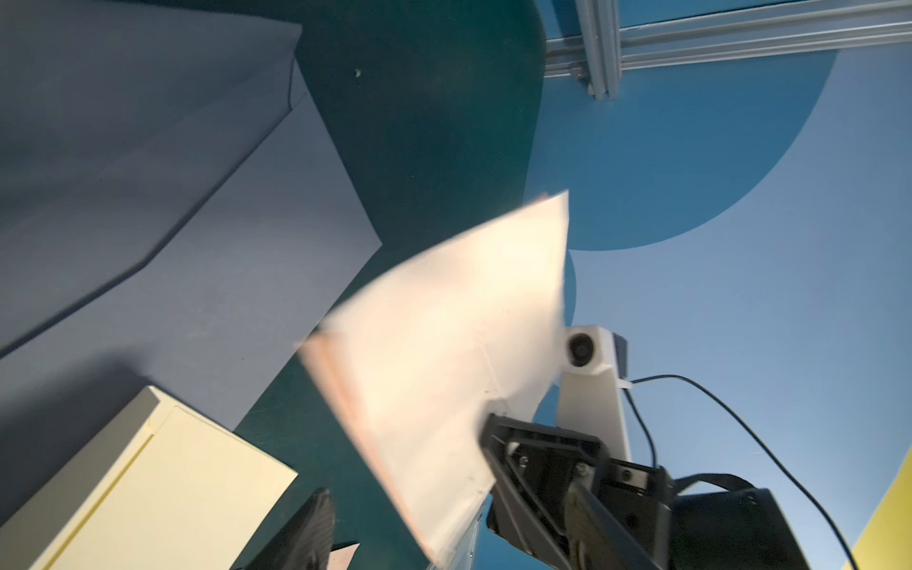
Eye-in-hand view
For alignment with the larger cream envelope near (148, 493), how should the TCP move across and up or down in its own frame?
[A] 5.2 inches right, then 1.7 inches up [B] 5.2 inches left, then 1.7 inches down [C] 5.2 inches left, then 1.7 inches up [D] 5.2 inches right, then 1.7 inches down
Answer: B
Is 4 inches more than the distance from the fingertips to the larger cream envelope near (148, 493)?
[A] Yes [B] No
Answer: B
